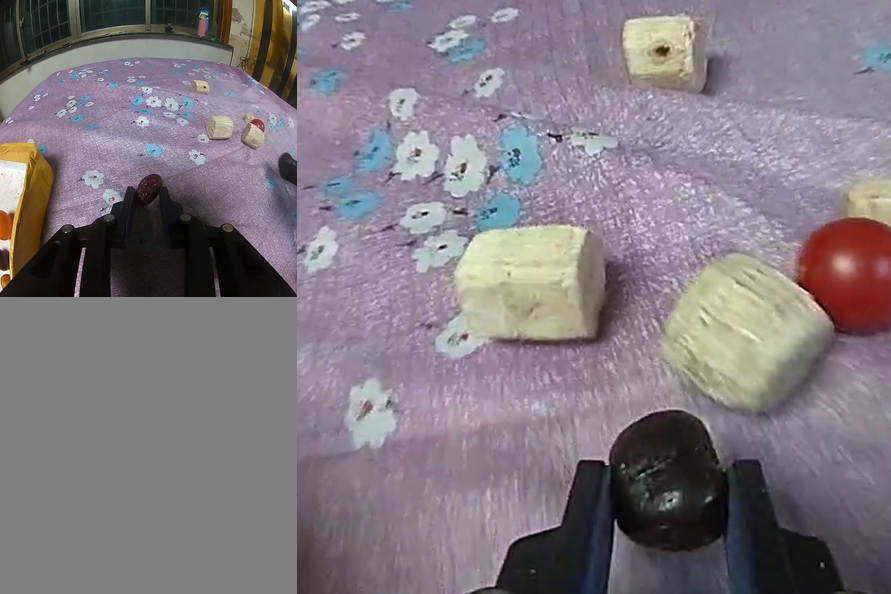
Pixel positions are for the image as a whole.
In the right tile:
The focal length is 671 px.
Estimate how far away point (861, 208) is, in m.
0.179
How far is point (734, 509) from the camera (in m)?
0.106
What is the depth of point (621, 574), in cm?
13.2
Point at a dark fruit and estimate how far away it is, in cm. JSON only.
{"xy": [669, 495], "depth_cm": 10.8}
